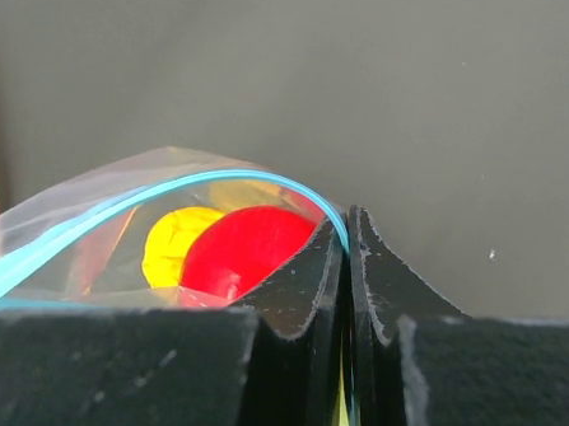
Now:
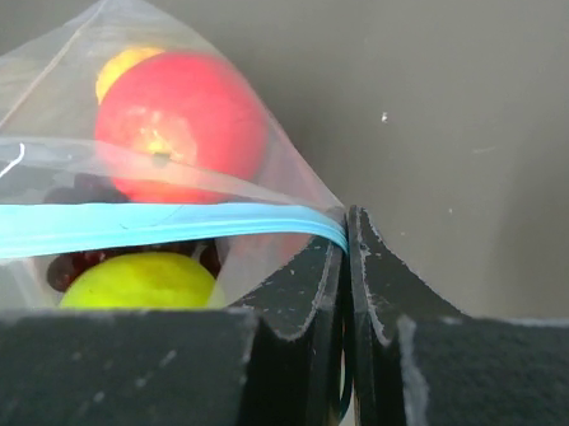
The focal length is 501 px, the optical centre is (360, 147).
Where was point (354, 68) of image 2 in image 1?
[469, 201]
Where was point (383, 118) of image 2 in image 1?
[491, 256]
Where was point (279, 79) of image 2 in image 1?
[396, 198]
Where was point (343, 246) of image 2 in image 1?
on the gripper
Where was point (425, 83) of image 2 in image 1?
[534, 230]
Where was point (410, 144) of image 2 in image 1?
[513, 286]
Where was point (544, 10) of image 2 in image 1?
out of view
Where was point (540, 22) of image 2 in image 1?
out of view
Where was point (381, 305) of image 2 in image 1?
on the gripper
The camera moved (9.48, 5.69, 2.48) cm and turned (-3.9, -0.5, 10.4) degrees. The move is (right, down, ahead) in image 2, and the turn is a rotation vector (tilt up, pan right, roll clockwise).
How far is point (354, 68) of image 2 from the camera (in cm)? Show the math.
In image 1: (469, 201)
Lens distortion: small
Without the rotation = (469, 201) rotated by (3.9, 0.5, -10.4) degrees = (478, 146)
Parallax in x = 478 − 354 = 124 px
Pixels from centre = 478 − 360 = 118 px
Depth = (focal length × move right − pixels from centre × move ahead) / parallax = (501 × 9.48 − 118 × 2.48) / 124 = (4749.48 − 292.64) / 124 = 4456.84 / 124 = 35.9 cm
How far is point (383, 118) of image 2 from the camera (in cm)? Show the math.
In image 1: (491, 256)
Lens distortion: small
Without the rotation = (491, 256) rotated by (3.9, 0.5, -10.4) degrees = (509, 196)
Parallax in x = 509 − 383 = 126 px
Pixels from centre = 509 − 360 = 149 px
Depth = (focal length × move right − pixels from centre × move ahead) / parallax = (501 × 9.48 − 149 × 2.48) / 126 = (4749.48 − 369.52) / 126 = 4379.96 / 126 = 34.8 cm
